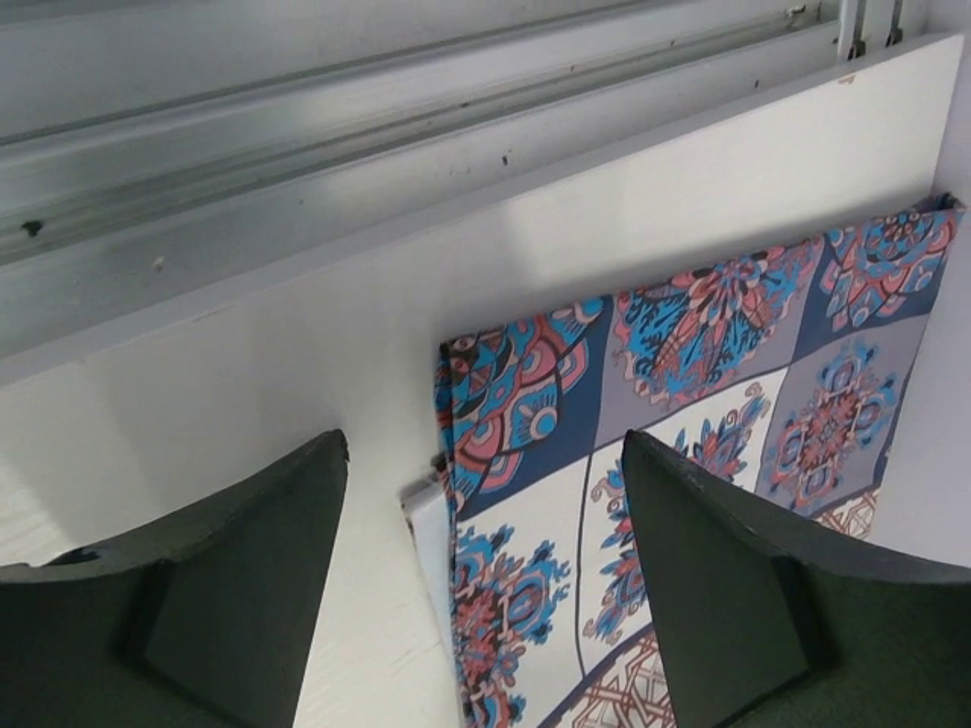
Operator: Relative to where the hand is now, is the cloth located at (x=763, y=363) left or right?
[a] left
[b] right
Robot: b
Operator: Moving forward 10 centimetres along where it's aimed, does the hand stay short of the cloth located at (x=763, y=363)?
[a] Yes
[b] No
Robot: b
